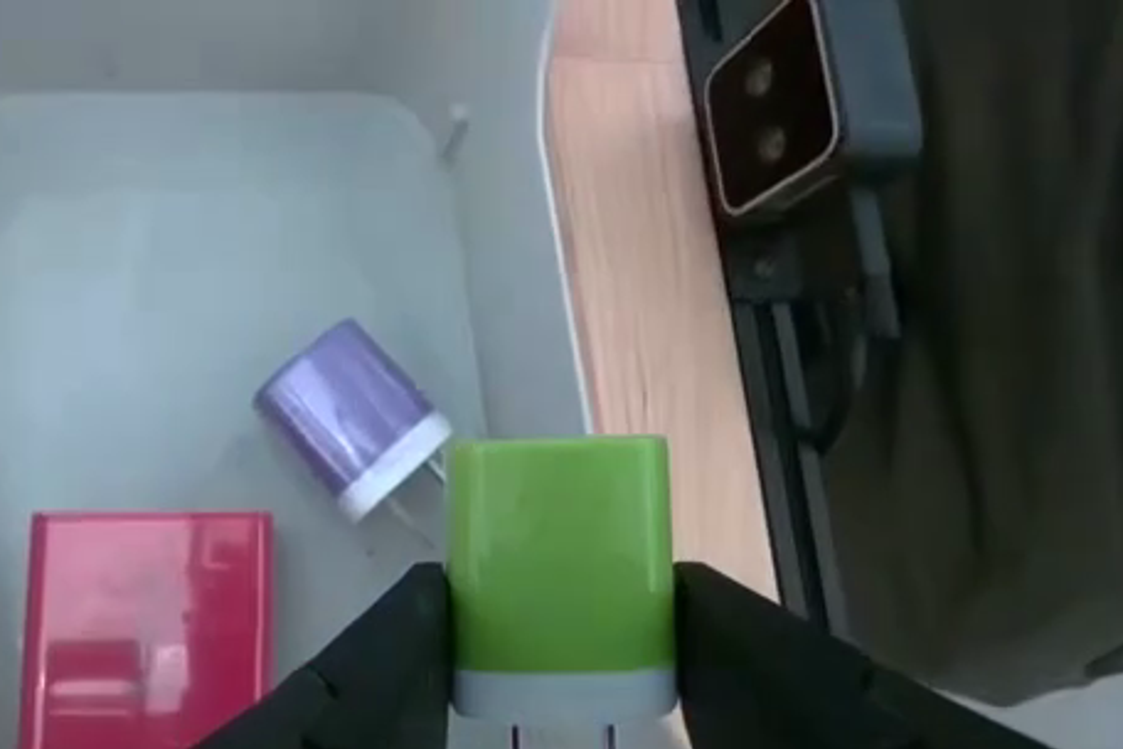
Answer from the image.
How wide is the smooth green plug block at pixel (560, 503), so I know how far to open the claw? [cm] approximately 2.7cm
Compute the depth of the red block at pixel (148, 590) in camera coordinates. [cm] approximately 15.5cm
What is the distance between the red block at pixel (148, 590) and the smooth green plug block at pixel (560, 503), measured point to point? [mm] approximately 98mm
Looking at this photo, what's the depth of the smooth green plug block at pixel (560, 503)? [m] approximately 0.096m
